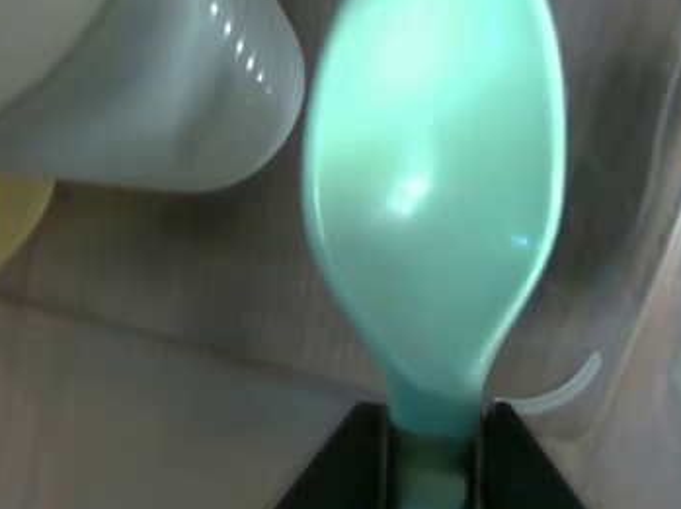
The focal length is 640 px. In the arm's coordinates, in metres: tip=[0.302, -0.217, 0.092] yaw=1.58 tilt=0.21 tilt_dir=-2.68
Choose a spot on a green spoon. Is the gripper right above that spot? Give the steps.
Green spoon: at (428, 250)
Spot straight below the gripper: (415, 434)
Offset right in the picture ~ 0.001 m
Offset up in the picture ~ 0.025 m
Picture right, in the arm's axes = (cos(yaw), sin(yaw)) = (cos(1.58), sin(1.58)) = (-0.009, 1.000)
Picture up, in the arm's axes = (-sin(yaw), cos(yaw)) = (-1.000, -0.009)
Move = offset right * picture right + offset up * picture up = 0.001 * (-0.009, 1.000) + 0.025 * (-1.000, -0.009) = (-0.025, 0.001) m
Target = tip + move = (0.302, -0.217) + (-0.025, 0.001) = (0.277, -0.216) m
Distance to move = sqrt((-0.025)**2 + 0.001**2) = 0.025 m
Lined up (within 0.02 m)? 0.025 >= 0.02, so no
